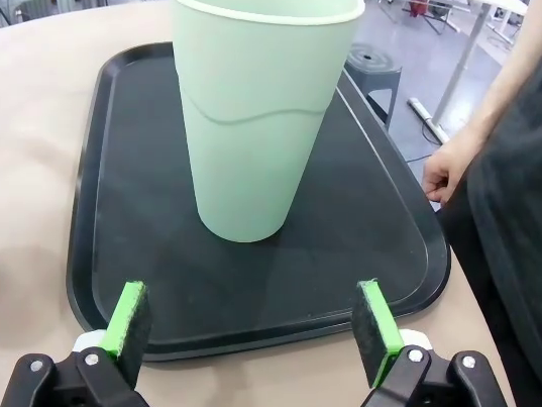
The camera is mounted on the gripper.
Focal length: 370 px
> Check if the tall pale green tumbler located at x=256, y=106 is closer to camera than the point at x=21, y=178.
yes
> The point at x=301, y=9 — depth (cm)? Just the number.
17.9
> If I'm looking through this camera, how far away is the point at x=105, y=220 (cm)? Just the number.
24.1
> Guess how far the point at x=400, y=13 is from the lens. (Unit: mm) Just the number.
3029
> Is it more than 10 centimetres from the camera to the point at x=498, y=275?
yes
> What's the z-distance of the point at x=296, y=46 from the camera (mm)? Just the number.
129
